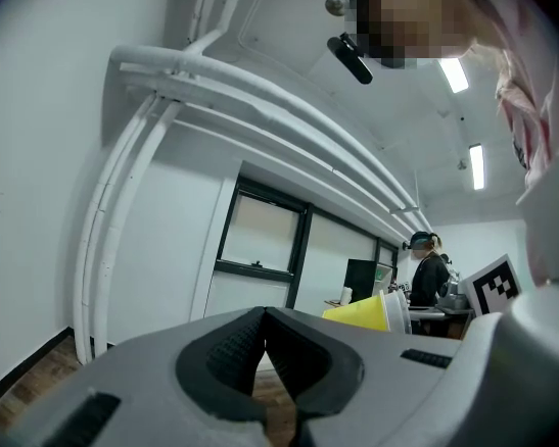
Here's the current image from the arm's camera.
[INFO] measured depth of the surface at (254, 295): 1.45 metres
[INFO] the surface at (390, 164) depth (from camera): 2.52 metres
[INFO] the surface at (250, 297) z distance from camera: 1.43 metres
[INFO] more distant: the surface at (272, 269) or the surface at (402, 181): the surface at (402, 181)
